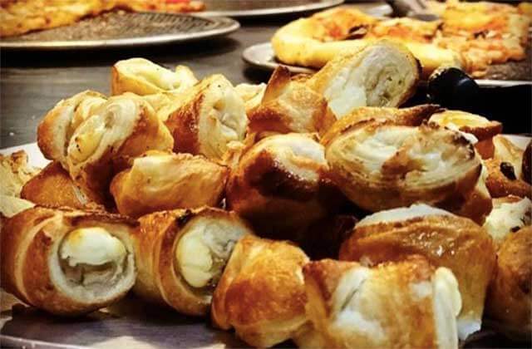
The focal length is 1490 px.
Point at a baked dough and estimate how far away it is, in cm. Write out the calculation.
Position in the image: (346, 37)
Endpoints: (274, 34), (459, 56)
Span in the image = √((459 - 274)² + (56 - 34)²) = 186 px
Physical span ≈ 18.8 cm
Distance = focal length · physical span / span in the image = 1490 · 18.8 / 186 = 150.6 cm
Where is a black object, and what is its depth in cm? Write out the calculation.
Position in the image: (453, 89)
Endpoints: (429, 78), (477, 100)
Span in the image = √((477 - 429)² + (100 - 78)²) = 53 px
Physical span ≈ 2.9 cm
Distance = focal length · physical span / span in the image = 1490 · 2.9 / 53 = 81.5 cm
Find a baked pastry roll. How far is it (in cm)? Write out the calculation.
Position in the image: (400, 163)
Endpoints: (325, 156), (480, 169)
Span in the image = √((480 - 325)² + (169 - 156)²) = 156 px
Physical span ≈ 6.3 cm
Distance = focal length · physical span / span in the image = 1490 · 6.3 / 156 = 60.2 cm
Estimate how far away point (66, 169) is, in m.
0.732
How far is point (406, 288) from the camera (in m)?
0.568
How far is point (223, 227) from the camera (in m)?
0.641
